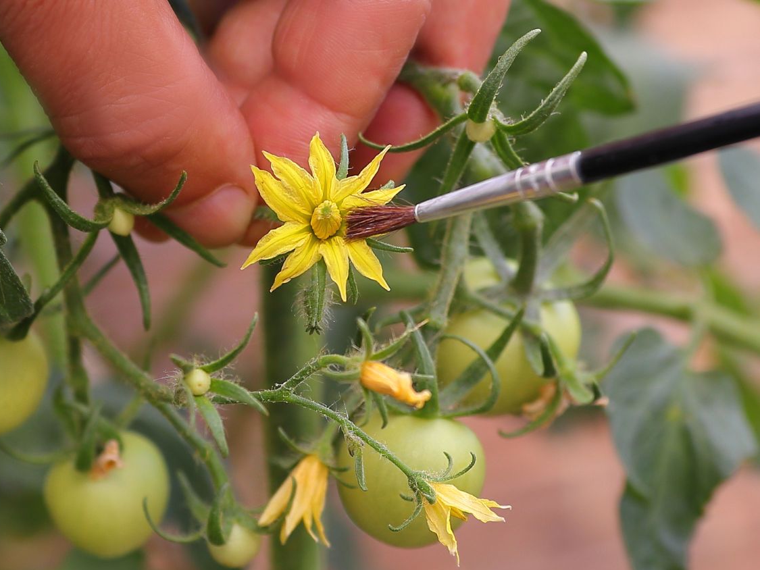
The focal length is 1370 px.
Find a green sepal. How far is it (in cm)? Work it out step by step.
Location: (421, 140)
Edges: (367, 146), (467, 119)
Apparent span = √((467 - 367)² + (146 - 119)²) = 104 px
True span ≈ 1.7 cm
Depth = focal length · true span / apparent span = 1370 · 1.7 / 104 = 22.4 cm
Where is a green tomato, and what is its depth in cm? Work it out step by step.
Location: (511, 354)
Edges: (437, 362), (579, 328)
Apparent span = √((579 - 437)² + (362 - 328)²) = 146 px
True span ≈ 2.8 cm
Depth = focal length · true span / apparent span = 1370 · 2.8 / 146 = 26.3 cm
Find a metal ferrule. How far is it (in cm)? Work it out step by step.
Location: (507, 188)
Edges: (416, 214), (577, 169)
Apparent span = √((577 - 416)² + (214 - 169)²) = 167 px
True span ≈ 2.7 cm
Depth = focal length · true span / apparent span = 1370 · 2.7 / 167 = 22.1 cm
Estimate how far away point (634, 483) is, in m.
0.315
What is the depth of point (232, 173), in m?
0.257
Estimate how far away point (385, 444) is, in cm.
23.8
